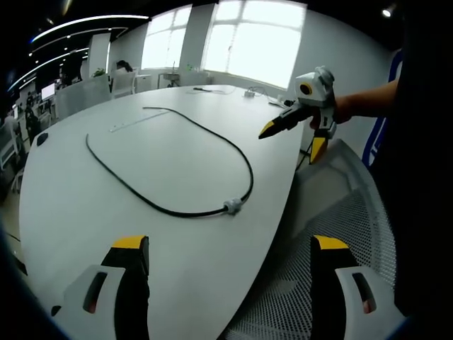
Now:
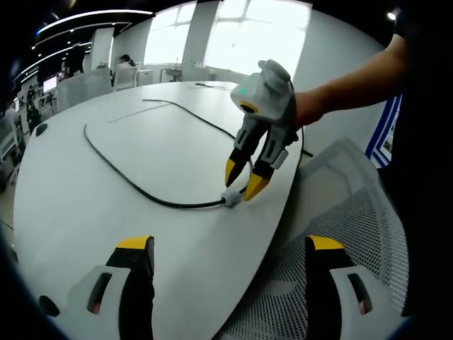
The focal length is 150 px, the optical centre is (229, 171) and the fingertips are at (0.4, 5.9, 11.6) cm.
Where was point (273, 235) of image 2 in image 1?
[273, 238]
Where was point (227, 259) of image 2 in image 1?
[230, 263]
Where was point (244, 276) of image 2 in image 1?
[246, 276]
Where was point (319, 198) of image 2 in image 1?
[318, 199]
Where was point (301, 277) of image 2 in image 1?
[302, 276]
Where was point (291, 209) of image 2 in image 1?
[292, 211]
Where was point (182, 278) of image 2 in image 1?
[183, 283]
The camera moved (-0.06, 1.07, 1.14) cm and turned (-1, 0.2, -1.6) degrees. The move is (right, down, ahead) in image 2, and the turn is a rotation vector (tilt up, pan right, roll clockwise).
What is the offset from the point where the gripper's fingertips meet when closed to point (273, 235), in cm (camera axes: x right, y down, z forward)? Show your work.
Same point in image 1: (273, 238)
Lens distortion: small
With the camera's turn undone = (273, 238) rotated by (1, -0.2, 1.6) degrees = (270, 236)
Shift in x = 270 - 273 = -3 px, too small to triangulate
Depth by eye ~ 21.6 cm
Right of the camera ~ 7.1 cm
Down from the camera ~ 10.3 cm
From the fingertips = (right, down, depth) - fingertips = (7.1, 10.3, 21.6) - (0.4, 5.9, 11.6) = (6.7, 4.4, 10.0) cm
Would closing now pinch that exact spot? no
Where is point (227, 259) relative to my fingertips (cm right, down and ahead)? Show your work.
Same point in image 1: (230, 263)
Lens distortion: too large to triangulate
Depth by eye ~ 17.2 cm
Right of the camera ~ -0.2 cm
Down from the camera ~ 11.6 cm
From the fingertips = (right, down, depth) - fingertips = (-0.2, 11.6, 17.2) - (0.4, 5.9, 11.6) = (-0.6, 5.7, 5.6) cm
Would closing now pinch that exact spot? no
